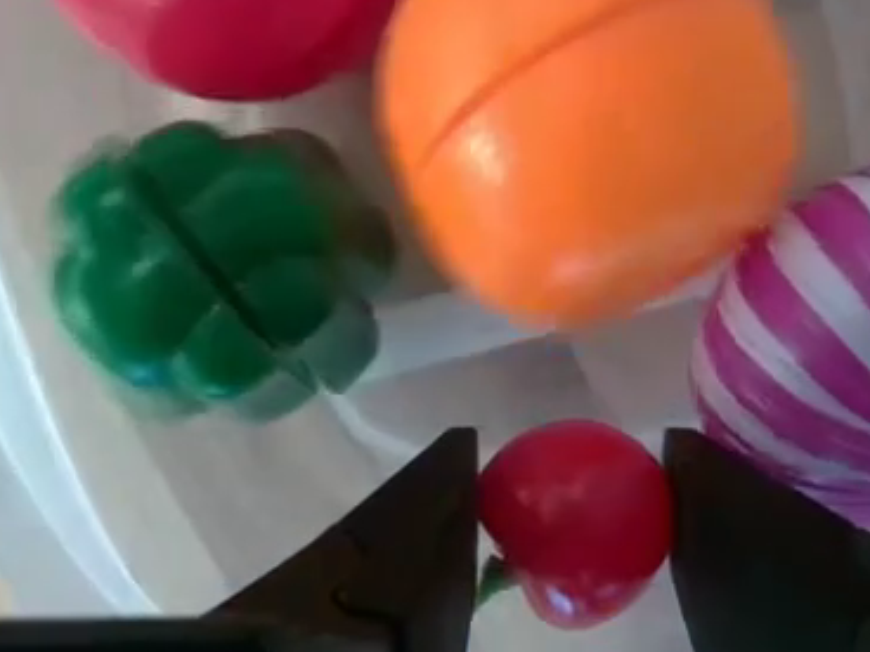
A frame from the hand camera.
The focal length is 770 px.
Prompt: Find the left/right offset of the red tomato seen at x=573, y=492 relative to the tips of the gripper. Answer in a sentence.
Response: The off-center distance of the red tomato seen at x=573, y=492 from the gripper centerline is 0.3 cm to the left.

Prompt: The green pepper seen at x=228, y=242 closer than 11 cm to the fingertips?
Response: Yep.

